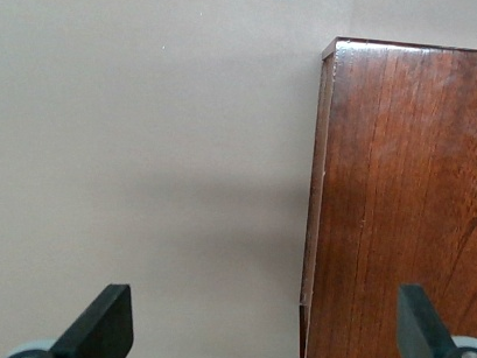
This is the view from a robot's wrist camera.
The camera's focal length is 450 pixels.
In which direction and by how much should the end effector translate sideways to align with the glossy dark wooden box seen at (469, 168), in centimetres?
right by 15.8 cm
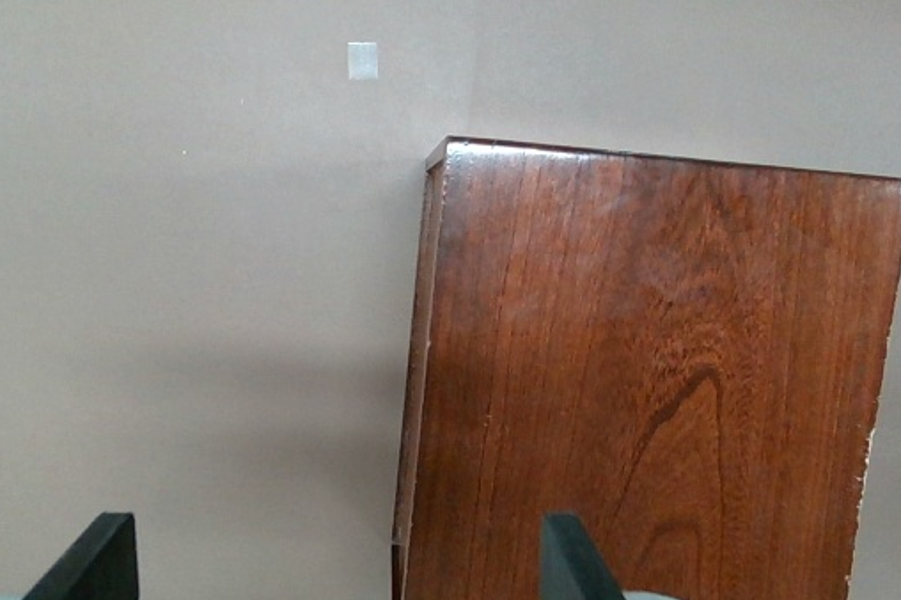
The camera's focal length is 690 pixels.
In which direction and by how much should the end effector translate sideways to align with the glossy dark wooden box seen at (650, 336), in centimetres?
right by 15.8 cm
